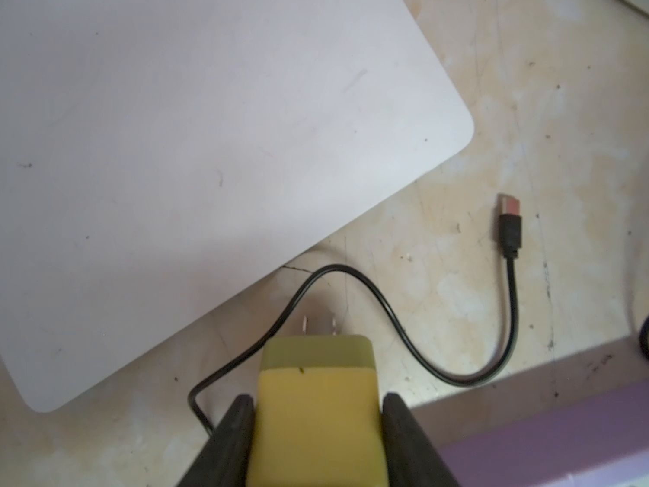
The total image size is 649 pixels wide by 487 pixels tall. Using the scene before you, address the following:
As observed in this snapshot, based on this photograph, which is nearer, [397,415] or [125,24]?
[397,415]

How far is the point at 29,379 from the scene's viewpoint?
0.113m

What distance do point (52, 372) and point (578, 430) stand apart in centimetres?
20.7

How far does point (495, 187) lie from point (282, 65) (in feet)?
0.350

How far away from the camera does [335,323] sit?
5.15 inches

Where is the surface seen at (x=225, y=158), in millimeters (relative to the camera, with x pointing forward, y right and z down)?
(118, -41, -33)

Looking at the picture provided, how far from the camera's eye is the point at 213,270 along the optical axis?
11.7 cm

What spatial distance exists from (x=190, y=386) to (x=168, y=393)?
0.010 meters

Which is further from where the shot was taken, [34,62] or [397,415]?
[34,62]

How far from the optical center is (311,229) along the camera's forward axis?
119 millimetres

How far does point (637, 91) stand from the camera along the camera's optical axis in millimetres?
140

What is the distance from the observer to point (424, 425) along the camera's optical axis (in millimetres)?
130

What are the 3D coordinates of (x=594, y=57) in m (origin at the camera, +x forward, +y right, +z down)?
(0.140, 0.125, -0.081)

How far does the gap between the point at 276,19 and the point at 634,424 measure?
20.3 centimetres

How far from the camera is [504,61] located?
0.456 feet

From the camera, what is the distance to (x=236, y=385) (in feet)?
0.421

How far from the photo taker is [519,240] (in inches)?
5.11

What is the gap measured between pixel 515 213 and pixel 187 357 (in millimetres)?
161

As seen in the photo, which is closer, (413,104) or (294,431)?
(294,431)

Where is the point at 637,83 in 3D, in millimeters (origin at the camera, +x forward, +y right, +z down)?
(140, 145, -69)

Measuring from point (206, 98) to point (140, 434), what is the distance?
140 millimetres
